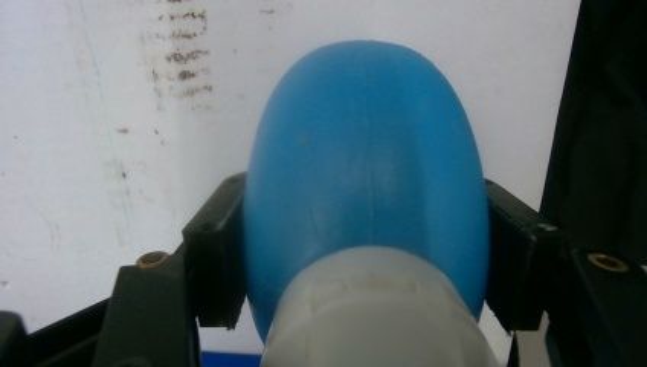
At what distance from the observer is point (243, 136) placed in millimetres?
223

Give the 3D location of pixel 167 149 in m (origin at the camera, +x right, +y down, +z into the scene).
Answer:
(-0.108, -0.024, 0.228)

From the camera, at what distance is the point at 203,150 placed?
0.228m

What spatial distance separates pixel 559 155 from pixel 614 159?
0.044 m

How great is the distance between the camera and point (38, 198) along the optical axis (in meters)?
0.244

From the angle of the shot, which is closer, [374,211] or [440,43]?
[374,211]

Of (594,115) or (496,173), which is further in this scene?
(594,115)

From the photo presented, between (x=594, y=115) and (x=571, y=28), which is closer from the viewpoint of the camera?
(x=571, y=28)

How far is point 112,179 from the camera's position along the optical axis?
0.778ft

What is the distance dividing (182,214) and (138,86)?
0.092m

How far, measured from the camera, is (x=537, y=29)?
0.647 ft

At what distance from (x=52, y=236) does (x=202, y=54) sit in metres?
0.185

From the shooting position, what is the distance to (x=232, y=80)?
0.699ft

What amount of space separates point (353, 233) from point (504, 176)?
7.65 inches

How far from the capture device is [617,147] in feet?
1.011

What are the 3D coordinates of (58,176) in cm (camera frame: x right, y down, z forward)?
(-19.2, -0.5, 23.8)

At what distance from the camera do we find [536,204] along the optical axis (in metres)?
0.229
